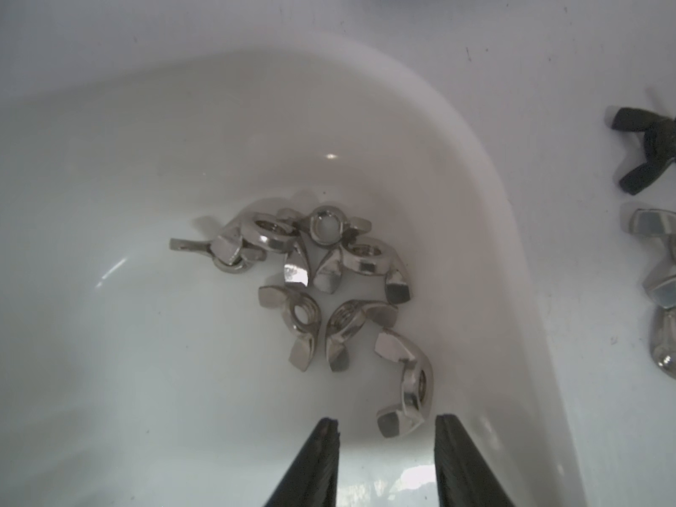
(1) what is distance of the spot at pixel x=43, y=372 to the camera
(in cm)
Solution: 12.4
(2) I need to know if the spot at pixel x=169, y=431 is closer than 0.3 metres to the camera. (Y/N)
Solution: Y.
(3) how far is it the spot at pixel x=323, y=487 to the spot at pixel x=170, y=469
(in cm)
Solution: 8.6
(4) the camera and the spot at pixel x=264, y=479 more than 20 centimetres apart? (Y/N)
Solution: N.
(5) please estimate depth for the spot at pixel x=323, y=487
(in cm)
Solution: 7.0
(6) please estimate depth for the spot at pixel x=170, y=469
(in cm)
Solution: 11.9
